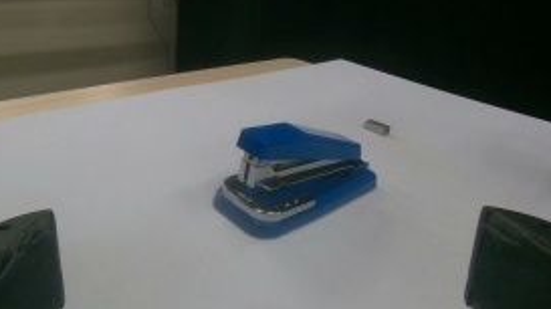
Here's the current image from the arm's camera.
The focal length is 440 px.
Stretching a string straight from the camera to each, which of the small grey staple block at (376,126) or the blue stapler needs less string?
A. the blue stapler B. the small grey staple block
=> A. the blue stapler
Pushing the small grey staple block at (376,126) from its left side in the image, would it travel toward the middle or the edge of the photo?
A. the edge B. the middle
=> A. the edge
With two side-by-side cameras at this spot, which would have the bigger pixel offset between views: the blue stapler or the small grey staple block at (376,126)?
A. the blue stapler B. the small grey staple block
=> A. the blue stapler
